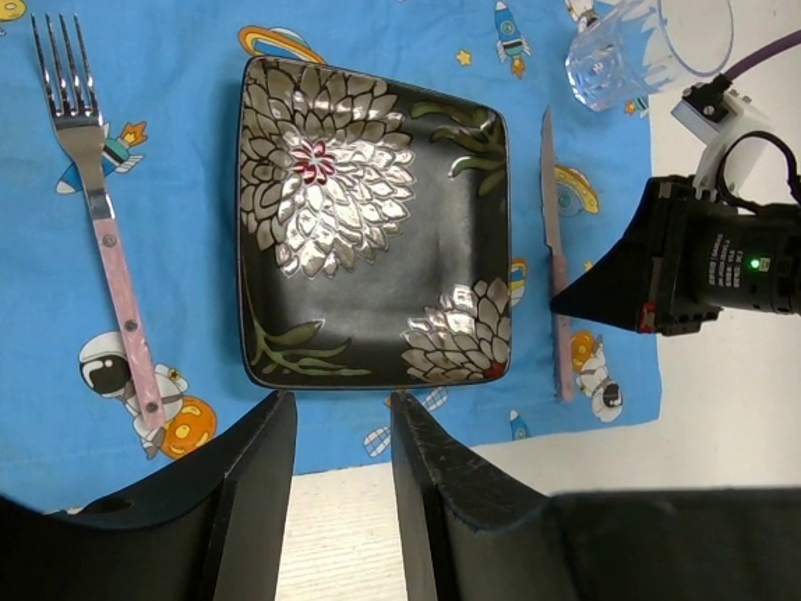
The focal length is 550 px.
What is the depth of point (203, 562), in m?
0.068
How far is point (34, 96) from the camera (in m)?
0.278
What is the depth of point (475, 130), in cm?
37.2
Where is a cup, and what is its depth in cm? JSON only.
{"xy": [646, 48], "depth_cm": 38.3}
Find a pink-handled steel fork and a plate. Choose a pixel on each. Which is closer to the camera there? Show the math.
Pink-handled steel fork: pixel (76, 117), depth ~ 28.5 cm
Plate: pixel (374, 180), depth ~ 35.4 cm
Compare the depths: 28.5 < 35.4
Closer to the camera: pink-handled steel fork
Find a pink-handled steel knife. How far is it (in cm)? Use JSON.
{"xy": [547, 152], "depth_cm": 42.6}
